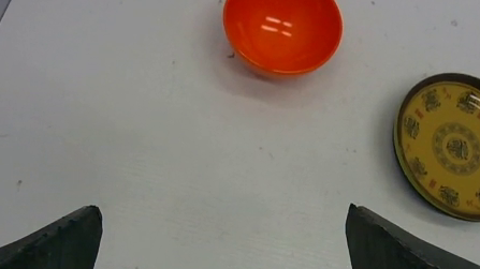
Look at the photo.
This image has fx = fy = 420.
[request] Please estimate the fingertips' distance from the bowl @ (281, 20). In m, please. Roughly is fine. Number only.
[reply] 0.32
